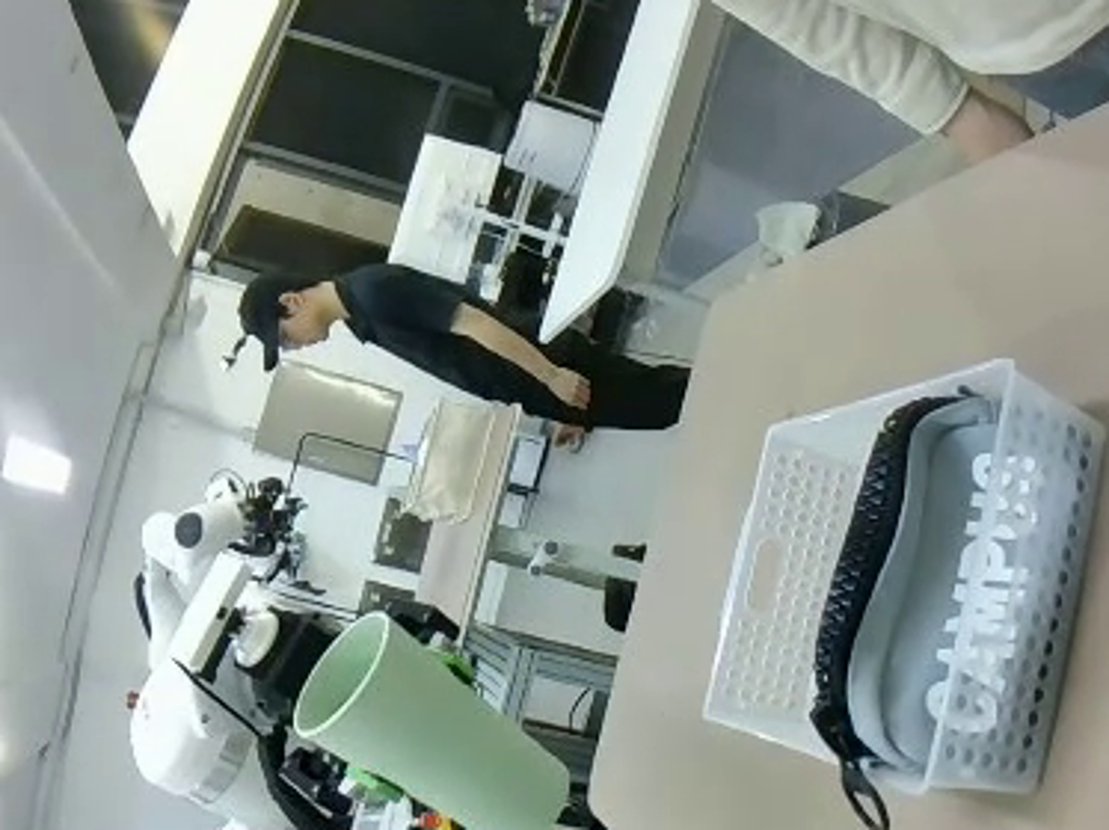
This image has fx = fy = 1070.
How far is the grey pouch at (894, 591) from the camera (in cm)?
54.5
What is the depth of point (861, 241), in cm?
86.6
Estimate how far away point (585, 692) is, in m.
2.799
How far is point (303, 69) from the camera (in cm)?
480.7
